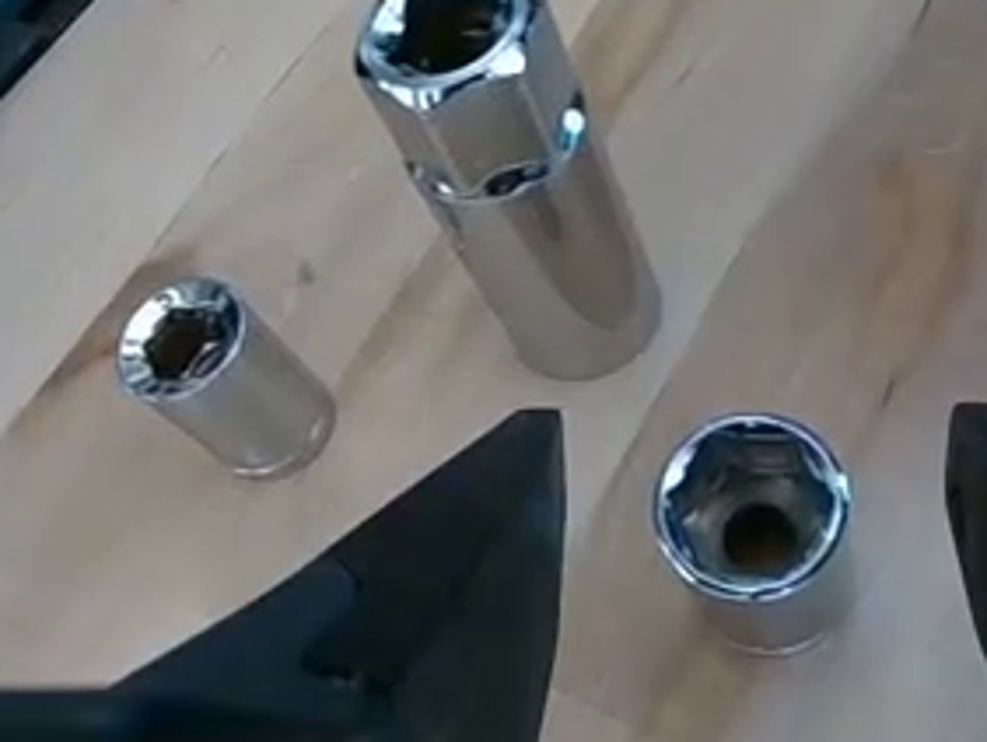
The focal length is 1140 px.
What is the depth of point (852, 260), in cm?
15.6
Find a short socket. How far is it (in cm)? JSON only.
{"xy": [750, 526], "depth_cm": 12.0}
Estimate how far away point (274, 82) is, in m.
0.196
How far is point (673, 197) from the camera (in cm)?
16.7
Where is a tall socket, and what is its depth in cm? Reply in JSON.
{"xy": [516, 152], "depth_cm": 11.7}
